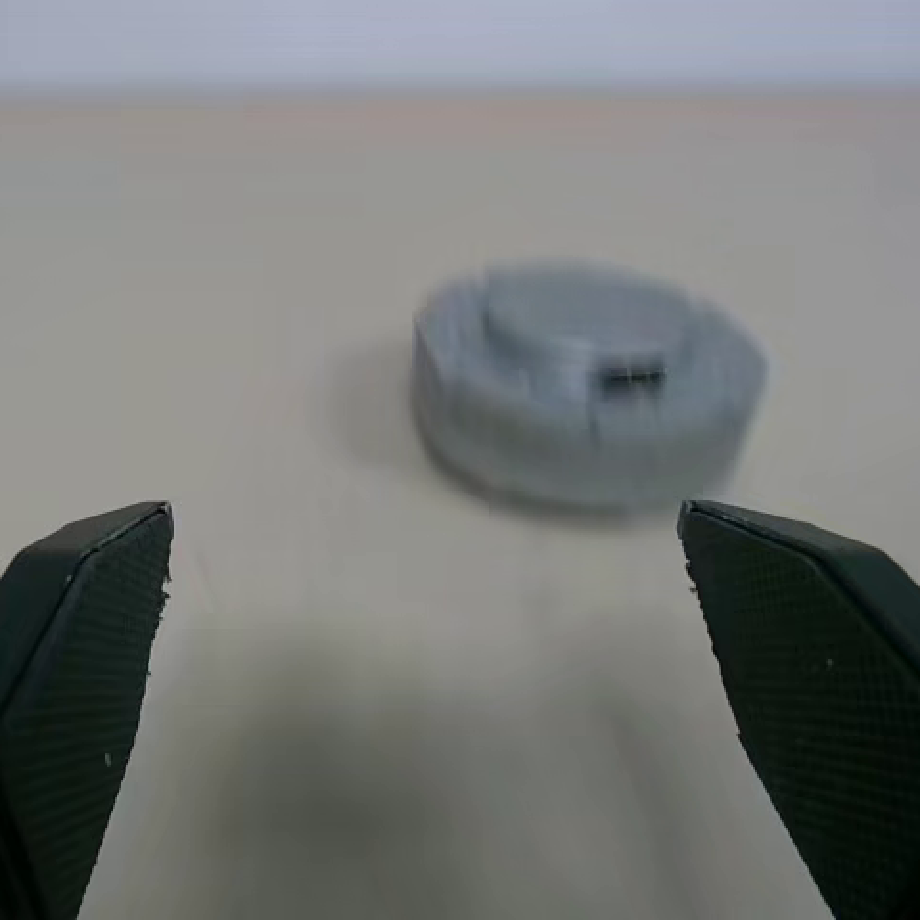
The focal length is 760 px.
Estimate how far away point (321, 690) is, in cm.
13.5
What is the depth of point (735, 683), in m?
0.088
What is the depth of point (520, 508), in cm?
18.1
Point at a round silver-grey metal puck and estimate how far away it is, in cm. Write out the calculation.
Location: (581, 384)
Endpoints: (414, 362), (754, 408)
Apparent size = √((754 - 414)² + (408 - 362)²) = 343 px
Physical size ≈ 7.9 cm
Distance from the camera = focal length × physical size / apparent size = 760 × 7.9 / 343 = 17.5 cm
